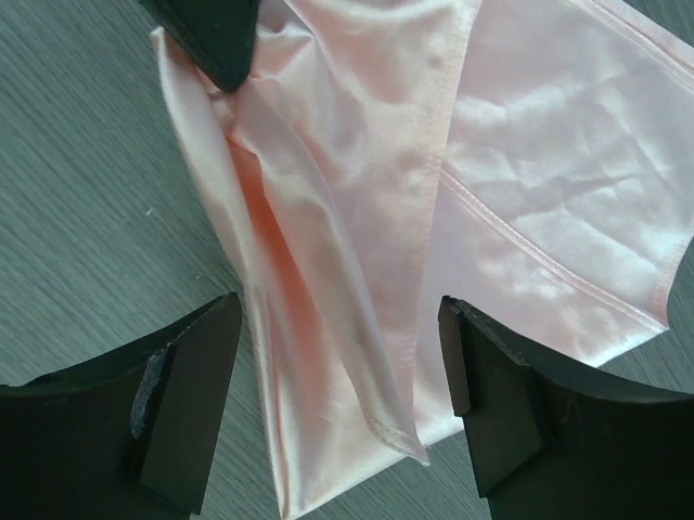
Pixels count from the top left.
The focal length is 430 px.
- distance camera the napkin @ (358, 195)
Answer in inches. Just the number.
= 8.0
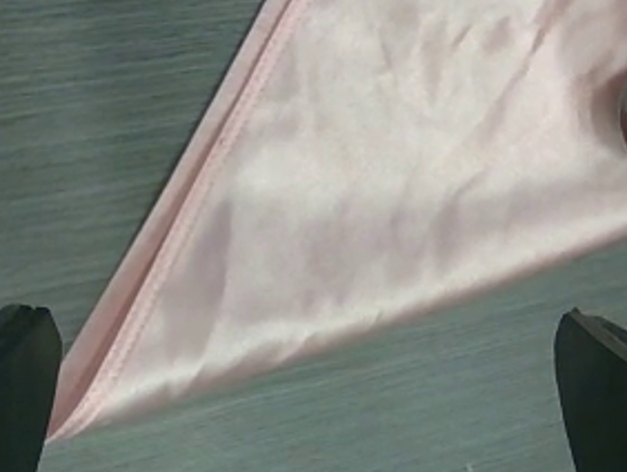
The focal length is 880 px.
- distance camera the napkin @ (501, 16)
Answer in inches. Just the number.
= 13.4
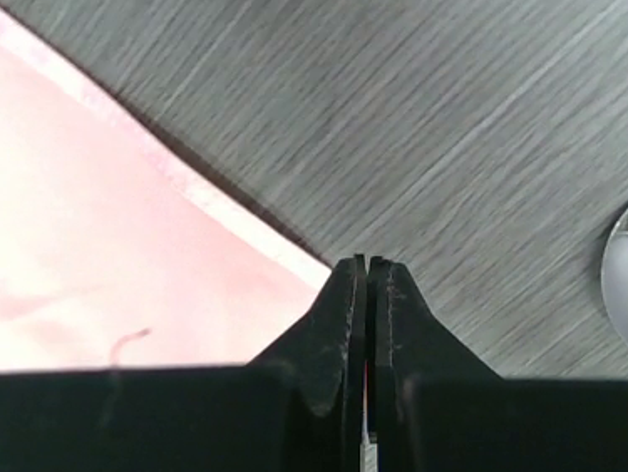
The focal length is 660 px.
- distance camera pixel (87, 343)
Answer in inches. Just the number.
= 9.2
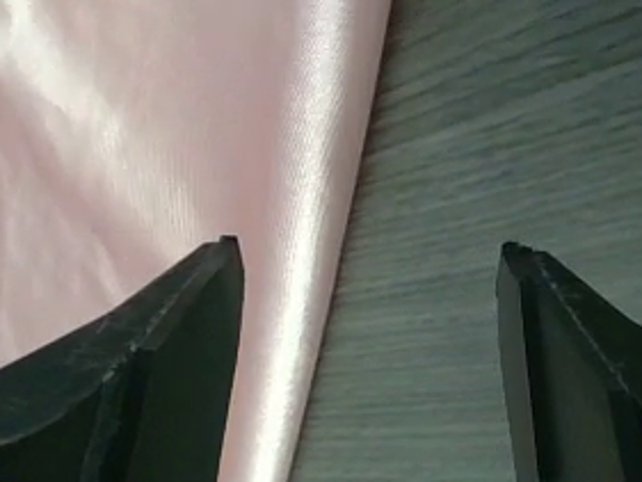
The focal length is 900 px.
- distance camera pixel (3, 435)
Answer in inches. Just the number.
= 2.8
